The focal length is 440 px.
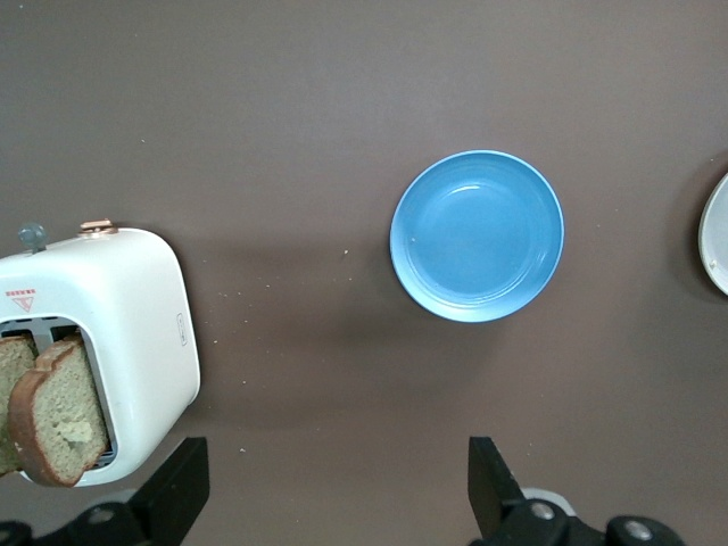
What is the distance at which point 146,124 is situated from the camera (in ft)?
1.587

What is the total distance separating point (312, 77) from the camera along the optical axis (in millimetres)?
476

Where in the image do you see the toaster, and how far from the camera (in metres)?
[131,330], 0.397 metres

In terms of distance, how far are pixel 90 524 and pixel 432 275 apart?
1.483 ft

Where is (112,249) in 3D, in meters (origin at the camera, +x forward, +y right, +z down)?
(0.419, -0.245, -0.027)

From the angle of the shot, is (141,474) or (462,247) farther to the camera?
(141,474)

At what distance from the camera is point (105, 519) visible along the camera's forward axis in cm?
10.1

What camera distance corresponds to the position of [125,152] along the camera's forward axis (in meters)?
0.490

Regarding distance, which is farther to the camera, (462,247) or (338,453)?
(338,453)

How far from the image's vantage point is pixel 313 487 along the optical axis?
1.987ft

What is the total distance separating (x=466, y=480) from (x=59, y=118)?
67.2 centimetres

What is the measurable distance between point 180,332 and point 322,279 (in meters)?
0.171

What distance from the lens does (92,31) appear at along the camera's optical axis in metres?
0.460

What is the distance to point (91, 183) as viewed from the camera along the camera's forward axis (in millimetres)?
498

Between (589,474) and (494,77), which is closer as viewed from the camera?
(494,77)

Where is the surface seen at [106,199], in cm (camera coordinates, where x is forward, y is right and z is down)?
(50.2, -30.0, -9.0)

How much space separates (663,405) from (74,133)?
0.801 m

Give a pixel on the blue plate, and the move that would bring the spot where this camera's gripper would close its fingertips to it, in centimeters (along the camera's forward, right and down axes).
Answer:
(477, 236), offset (35.2, 13.8, -11.1)

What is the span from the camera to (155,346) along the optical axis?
435mm
